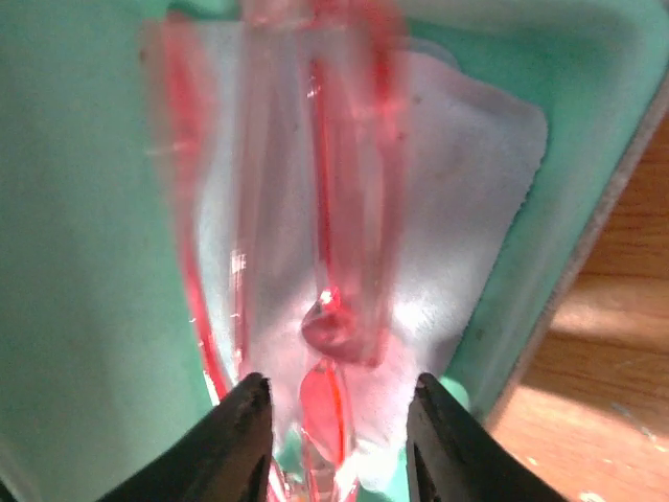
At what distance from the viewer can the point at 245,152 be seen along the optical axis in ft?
0.31

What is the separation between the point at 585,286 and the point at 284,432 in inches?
3.73

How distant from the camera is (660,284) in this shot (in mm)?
65

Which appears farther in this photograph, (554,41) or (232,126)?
(232,126)

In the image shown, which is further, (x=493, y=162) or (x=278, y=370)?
(x=278, y=370)

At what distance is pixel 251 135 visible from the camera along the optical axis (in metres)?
0.09

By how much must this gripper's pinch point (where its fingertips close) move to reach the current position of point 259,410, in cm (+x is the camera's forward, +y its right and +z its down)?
(-1.2, -1.7, 0.1)

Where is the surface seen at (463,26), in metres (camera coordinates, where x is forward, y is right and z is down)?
(0.066, 0.021, -0.036)

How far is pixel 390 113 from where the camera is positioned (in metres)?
0.08

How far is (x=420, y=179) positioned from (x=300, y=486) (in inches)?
4.37

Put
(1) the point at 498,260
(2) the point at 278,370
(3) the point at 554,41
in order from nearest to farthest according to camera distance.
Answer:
1. (3) the point at 554,41
2. (1) the point at 498,260
3. (2) the point at 278,370

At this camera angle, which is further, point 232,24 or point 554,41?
point 232,24

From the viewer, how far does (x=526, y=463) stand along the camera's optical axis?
0.10 m

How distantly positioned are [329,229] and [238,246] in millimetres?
28

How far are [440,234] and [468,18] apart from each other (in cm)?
3.9

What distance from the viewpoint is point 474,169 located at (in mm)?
75

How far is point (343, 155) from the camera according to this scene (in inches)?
3.31

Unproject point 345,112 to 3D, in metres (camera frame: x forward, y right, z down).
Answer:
(0.080, 0.002, -0.027)

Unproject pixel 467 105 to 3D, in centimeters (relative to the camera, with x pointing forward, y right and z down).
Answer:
(7.1, 2.3, -2.5)

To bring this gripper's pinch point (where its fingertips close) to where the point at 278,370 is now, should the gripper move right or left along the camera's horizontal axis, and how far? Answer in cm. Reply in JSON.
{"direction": "left", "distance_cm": 1.7}

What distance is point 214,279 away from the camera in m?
0.11

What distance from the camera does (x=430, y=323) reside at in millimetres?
94

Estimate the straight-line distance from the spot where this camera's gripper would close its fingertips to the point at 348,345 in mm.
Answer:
12

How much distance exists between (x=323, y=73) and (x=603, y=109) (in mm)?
47

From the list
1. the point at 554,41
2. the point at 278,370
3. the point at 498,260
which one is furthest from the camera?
the point at 278,370

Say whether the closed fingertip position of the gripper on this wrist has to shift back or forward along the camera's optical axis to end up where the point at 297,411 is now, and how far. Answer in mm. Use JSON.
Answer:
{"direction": "forward", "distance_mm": 25}
